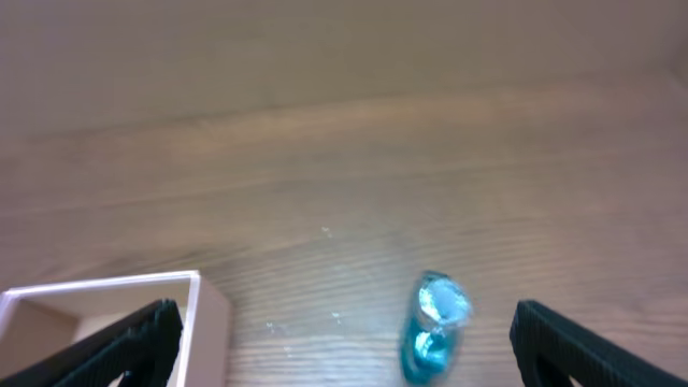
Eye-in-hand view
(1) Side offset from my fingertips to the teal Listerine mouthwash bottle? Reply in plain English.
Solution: 6 centimetres to the right, roughly.
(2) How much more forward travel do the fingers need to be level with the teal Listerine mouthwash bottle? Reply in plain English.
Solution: Close to 10 centimetres.
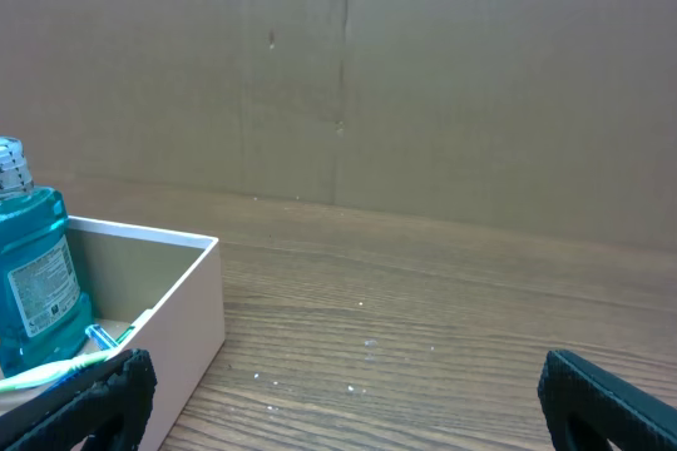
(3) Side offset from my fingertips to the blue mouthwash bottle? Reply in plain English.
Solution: 22 centimetres to the left, roughly.
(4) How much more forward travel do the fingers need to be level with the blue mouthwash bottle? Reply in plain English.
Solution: Close to 16 centimetres.
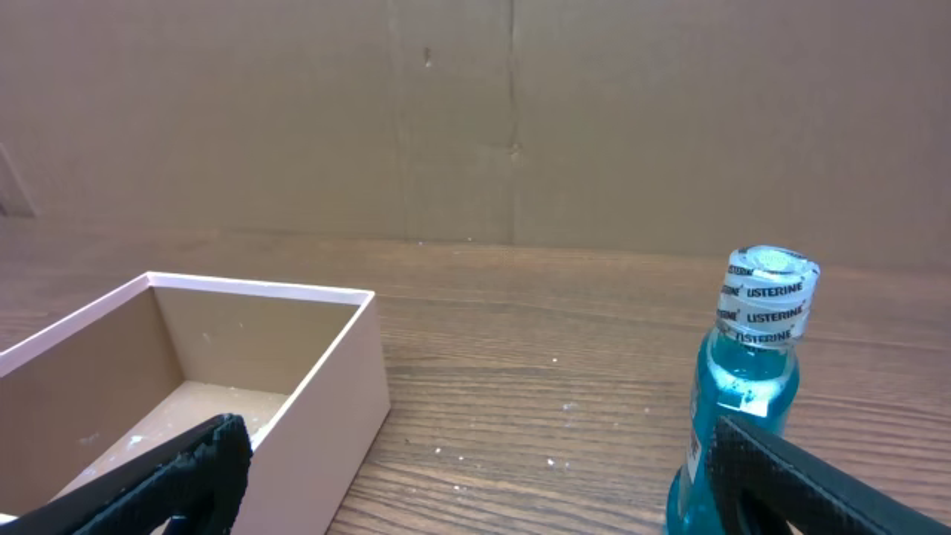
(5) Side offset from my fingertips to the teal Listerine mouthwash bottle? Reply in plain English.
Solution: 11 centimetres to the right, roughly.
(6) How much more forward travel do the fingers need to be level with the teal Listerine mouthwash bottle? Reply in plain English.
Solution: Close to 8 centimetres.
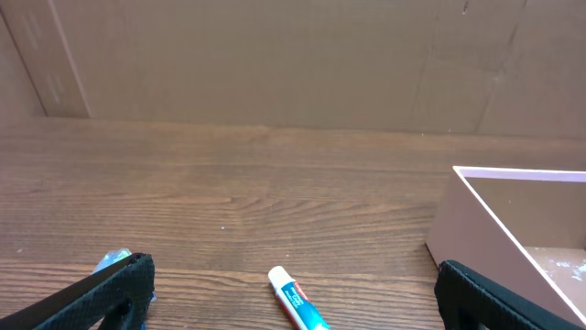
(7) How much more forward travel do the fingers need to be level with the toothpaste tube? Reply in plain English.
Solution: Close to 10 centimetres.
